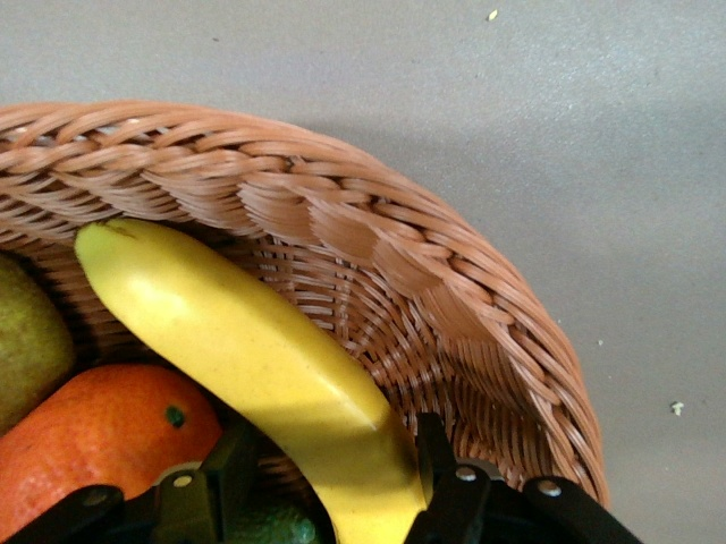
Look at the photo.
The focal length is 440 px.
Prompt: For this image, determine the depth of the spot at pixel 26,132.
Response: It's 4.2 inches away.

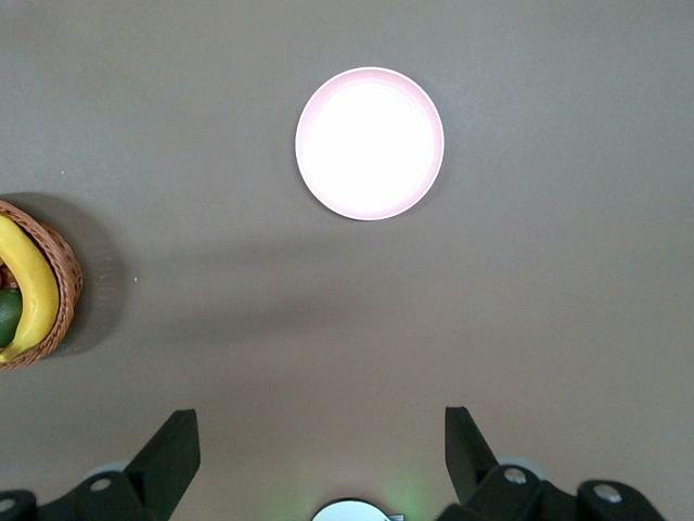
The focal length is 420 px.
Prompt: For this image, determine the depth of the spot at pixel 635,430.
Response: It's 26.0 inches away.

